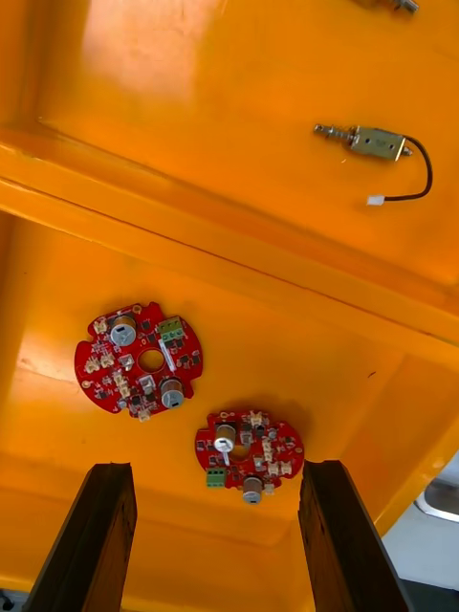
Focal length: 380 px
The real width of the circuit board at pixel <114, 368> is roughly 0.091 metres.
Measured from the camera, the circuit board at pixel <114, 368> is 0.272 metres away.
